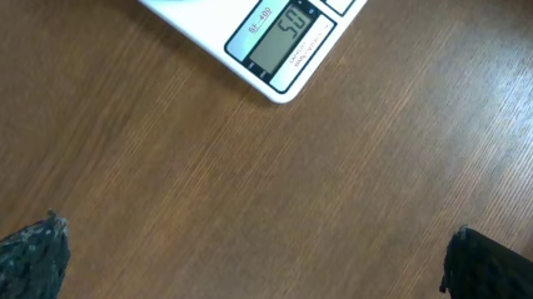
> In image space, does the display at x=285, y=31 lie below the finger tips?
no
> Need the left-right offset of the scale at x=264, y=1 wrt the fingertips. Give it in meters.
right: 0.001 meters
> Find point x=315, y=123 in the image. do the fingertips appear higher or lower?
lower
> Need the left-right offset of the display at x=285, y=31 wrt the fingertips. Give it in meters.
right: 0.017 meters
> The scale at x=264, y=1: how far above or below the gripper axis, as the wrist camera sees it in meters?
up: 0.008 meters
